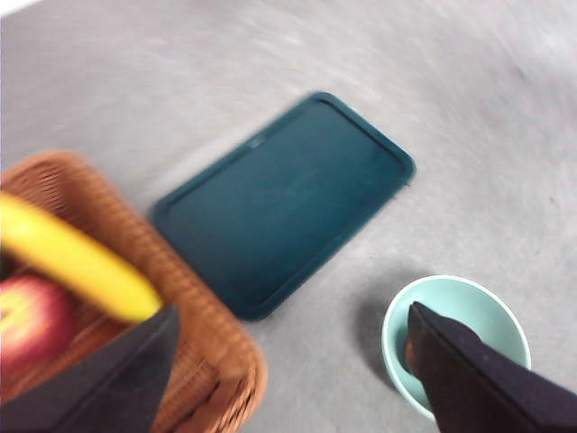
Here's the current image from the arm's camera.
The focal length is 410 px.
Is the surface at (x=490, y=352) nearer than 6.3 cm to the camera or not? (Y/N)
=> N
Based on this photo, what's the distance between the basket at (x=217, y=362) and the bowl at (x=478, y=311)? [centimetres]
=> 23.3
What's the range from the camera to the bowl at (x=478, y=311)? [centimetres]
=> 36.9
How far is the surface at (x=162, y=388) to the surface at (x=490, y=352)? [centimetres]
=> 8.3
does the basket at (x=217, y=362) sit closer to the lens than the surface at (x=288, y=166) does
(Y/N)
=> Y
Of the two, the surface at (x=353, y=158) and the surface at (x=162, y=388), which one is farther back?
=> surface at (x=353, y=158)
Could you estimate how far the surface at (x=36, y=47) is from the camera? [centimetres]
=> 51.1
